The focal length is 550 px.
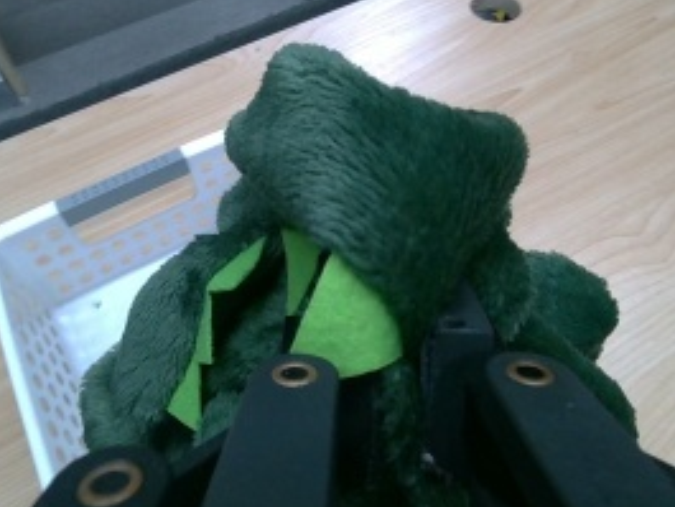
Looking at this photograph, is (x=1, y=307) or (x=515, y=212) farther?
(x=515, y=212)

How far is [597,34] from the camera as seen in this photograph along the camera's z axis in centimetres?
51.2

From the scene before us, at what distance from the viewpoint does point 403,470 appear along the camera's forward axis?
3.33 inches

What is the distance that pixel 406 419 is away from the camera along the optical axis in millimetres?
84

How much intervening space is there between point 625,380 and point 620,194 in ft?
0.481

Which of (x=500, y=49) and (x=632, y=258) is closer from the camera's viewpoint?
(x=632, y=258)

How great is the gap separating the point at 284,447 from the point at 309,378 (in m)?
0.014

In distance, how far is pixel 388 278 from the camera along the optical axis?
0.083 m

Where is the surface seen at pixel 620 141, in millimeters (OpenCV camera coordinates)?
(222, -88, 438)

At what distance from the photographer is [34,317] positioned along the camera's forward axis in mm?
313

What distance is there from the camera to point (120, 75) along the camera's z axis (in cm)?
136.9

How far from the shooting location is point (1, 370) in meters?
0.339

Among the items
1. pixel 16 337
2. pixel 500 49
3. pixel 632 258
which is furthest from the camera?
pixel 500 49

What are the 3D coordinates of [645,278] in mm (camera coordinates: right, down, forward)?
(203, 17, 368)

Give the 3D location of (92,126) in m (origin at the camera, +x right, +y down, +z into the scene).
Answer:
(-0.205, -0.107, 0.456)

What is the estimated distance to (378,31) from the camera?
1.708ft

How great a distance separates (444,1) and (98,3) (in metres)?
1.349

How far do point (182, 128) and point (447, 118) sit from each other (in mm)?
401

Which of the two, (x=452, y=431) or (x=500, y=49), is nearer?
(x=452, y=431)

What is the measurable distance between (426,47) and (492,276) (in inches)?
17.97

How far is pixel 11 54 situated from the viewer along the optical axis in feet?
4.667

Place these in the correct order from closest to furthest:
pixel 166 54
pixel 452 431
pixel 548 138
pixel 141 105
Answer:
1. pixel 452 431
2. pixel 548 138
3. pixel 141 105
4. pixel 166 54
